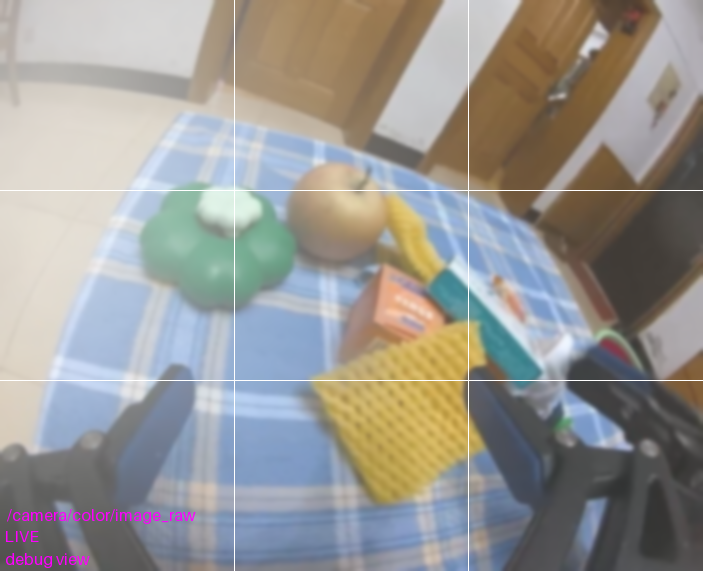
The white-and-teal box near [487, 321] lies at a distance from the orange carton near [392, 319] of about 2.2 in.
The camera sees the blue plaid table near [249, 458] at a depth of 5.2 in.
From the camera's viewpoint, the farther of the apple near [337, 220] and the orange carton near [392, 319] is the apple.
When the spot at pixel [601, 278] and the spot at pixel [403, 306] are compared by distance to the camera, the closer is the spot at pixel [403, 306].
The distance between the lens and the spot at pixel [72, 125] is 35.6 in.
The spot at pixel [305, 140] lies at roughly 13.5 in from the camera.
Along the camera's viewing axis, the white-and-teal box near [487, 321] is 6.8 in out.
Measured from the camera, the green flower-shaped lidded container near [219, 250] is 6.6 in away.
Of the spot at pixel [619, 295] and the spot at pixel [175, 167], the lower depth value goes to the spot at pixel [175, 167].
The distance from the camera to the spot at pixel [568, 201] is 83.2 in.
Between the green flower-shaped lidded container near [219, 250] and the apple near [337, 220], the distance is 2.9 in.
